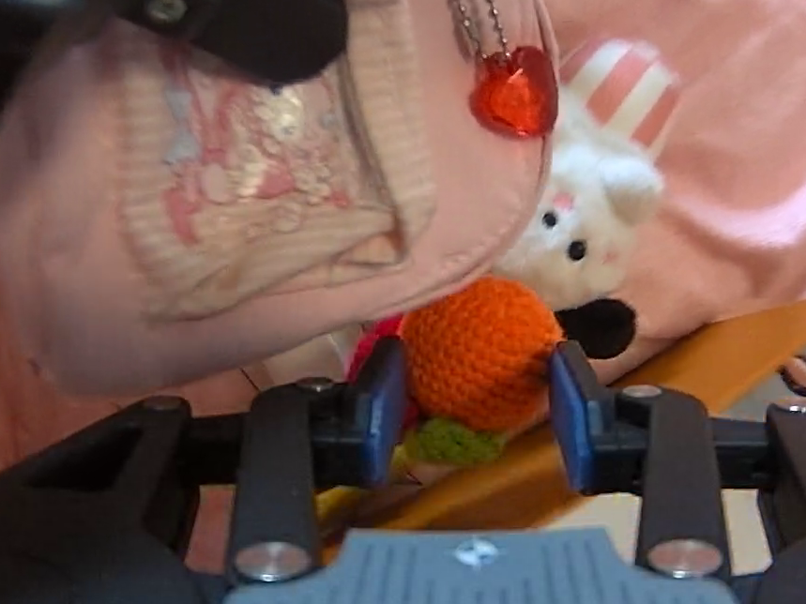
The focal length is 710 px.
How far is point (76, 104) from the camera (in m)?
0.09
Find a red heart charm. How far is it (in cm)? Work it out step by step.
Location: (516, 98)
Edges: (514, 49), (514, 137)
Size in pixels = 137 - 49 = 88 px
Real size ≈ 1.8 cm
Distance from the camera = focal length · real size / size in pixels = 710 · 1.8 / 88 = 14.5 cm
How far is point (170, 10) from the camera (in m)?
0.09
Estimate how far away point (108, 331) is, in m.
0.10
